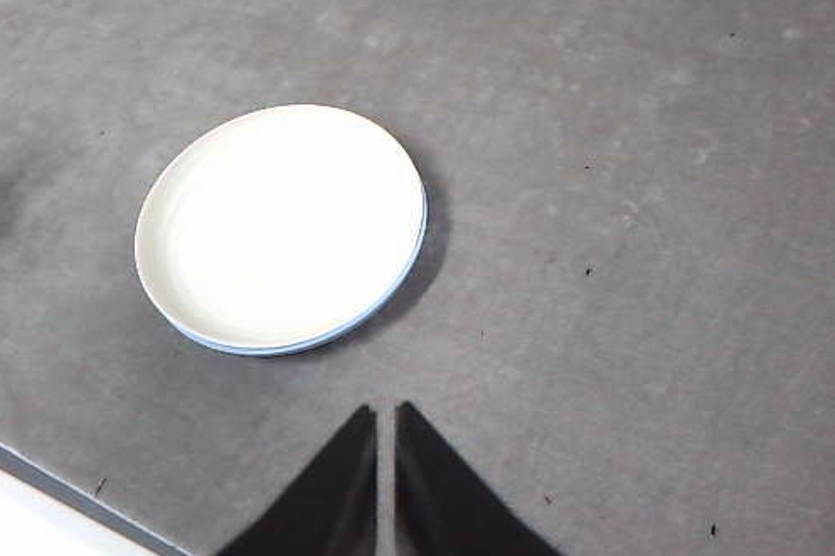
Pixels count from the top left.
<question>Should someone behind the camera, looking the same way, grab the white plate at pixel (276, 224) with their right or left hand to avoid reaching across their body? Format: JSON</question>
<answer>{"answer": "left"}</answer>
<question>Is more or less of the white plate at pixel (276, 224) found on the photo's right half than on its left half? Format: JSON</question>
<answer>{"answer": "less"}</answer>
